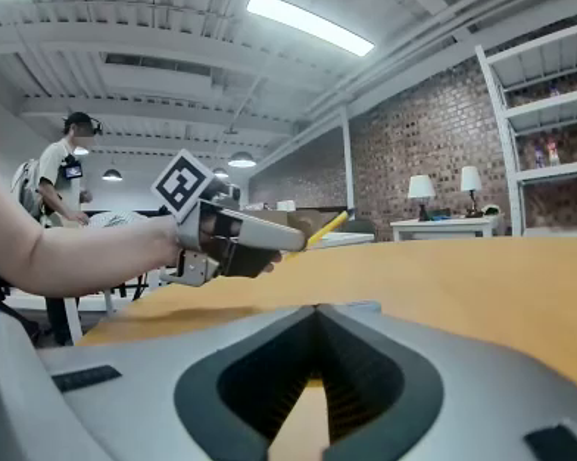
How far into the scene is pixel x=155, y=43, counting from the camera? [feet] Tell me briefly.
=> Looks like 5.6 feet.
Does pixel x=242, y=223 or pixel x=405, y=124 sit farther from the camera? Tell me briefly.
=> I'd go with pixel x=405, y=124.
If you measured from the camera, would pixel x=167, y=12 or pixel x=371, y=171 be closer? Tell me briefly.
=> It's pixel x=167, y=12.
Length of the straight line joining pixel x=405, y=124 and pixel x=371, y=171? [feet] Tell me briefly.
=> I get 2.6 feet.
Give me the depth of pixel x=395, y=271. [feet] Tell me briefly.
=> It's 1.4 feet away.
depth from camera for pixel x=136, y=193
[feet] Tell me briefly.
=> Roughly 14.8 feet from the viewpoint.
